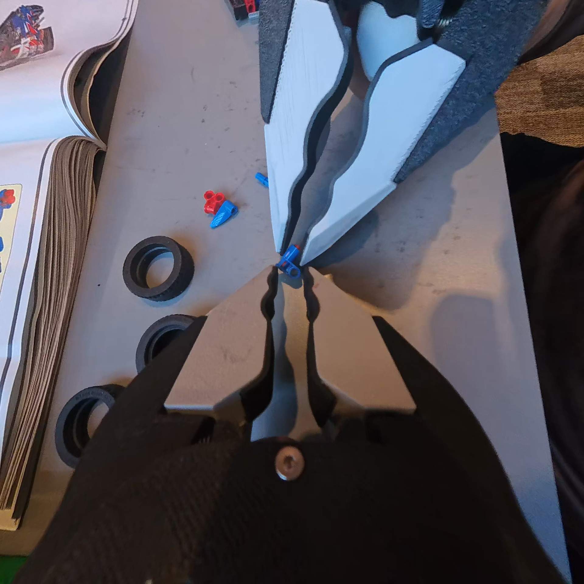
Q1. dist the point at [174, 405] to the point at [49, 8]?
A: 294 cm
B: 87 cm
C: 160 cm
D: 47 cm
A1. D: 47 cm

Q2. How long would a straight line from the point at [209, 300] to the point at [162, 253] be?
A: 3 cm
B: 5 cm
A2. B: 5 cm

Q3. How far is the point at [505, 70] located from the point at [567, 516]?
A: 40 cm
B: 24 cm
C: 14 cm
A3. B: 24 cm

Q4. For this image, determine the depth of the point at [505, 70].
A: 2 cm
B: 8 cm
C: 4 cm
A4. B: 8 cm

